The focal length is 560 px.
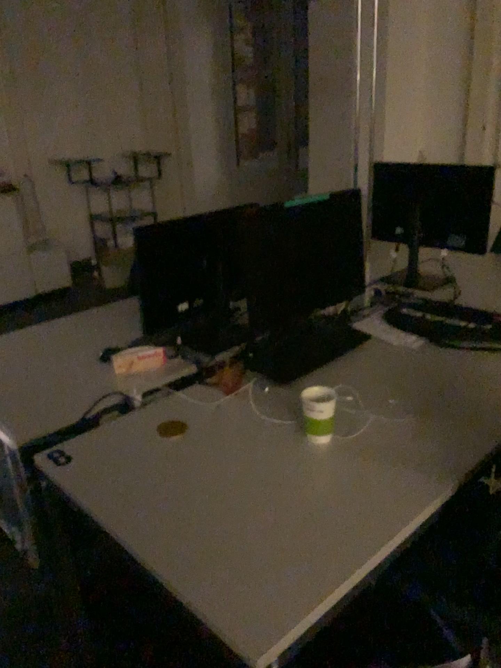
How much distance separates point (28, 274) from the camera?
4926 millimetres

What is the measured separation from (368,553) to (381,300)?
148 centimetres

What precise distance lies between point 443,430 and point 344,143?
92.8 inches

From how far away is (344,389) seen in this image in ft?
5.49

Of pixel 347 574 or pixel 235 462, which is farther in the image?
pixel 235 462

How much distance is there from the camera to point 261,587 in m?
0.96

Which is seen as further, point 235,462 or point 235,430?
point 235,430

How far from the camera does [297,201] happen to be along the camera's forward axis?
1710 mm

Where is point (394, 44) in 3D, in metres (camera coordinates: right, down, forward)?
(0.92, -1.79, 3.55)

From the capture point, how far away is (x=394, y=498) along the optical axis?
3.83 ft

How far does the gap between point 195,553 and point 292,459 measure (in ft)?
1.24

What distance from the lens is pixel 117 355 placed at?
6.16 feet

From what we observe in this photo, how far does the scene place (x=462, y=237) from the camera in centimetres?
236

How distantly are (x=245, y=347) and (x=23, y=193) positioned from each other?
3.69m

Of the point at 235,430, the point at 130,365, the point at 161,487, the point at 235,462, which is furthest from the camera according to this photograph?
the point at 130,365

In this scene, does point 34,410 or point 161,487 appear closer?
point 161,487

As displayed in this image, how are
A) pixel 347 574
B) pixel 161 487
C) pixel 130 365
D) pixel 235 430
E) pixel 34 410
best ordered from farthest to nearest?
1. pixel 130 365
2. pixel 34 410
3. pixel 235 430
4. pixel 161 487
5. pixel 347 574

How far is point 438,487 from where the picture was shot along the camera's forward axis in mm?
1198

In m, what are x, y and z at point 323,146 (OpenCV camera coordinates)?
(0.44, -1.08, 3.34)

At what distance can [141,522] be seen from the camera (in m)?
1.14

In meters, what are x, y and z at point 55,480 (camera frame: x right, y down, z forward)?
(-0.46, 0.37, 1.34)

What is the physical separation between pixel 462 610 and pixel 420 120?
11.0 feet

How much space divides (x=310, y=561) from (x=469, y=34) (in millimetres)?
3648
